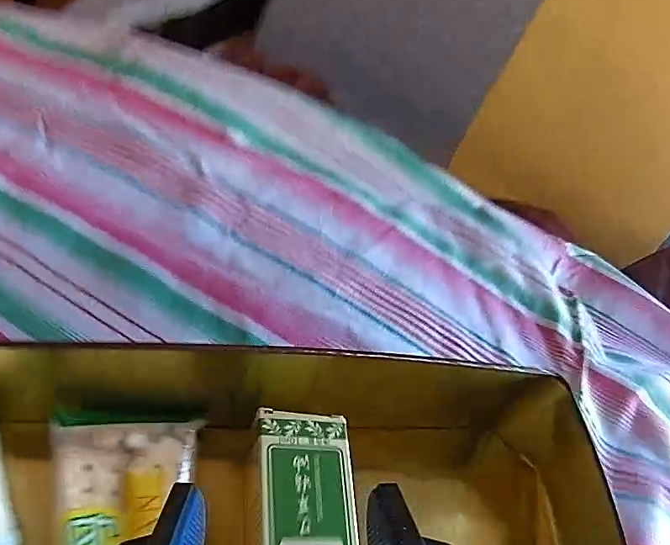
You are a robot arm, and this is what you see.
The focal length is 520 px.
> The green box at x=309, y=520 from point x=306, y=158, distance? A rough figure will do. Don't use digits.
twenty-two centimetres
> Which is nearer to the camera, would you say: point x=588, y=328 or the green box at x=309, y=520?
the green box at x=309, y=520
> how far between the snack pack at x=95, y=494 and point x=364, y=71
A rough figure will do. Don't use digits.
seventy-six centimetres
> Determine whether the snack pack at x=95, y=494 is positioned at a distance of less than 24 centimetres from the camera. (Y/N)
Y
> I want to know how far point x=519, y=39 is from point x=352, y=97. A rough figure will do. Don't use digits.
twenty-eight centimetres
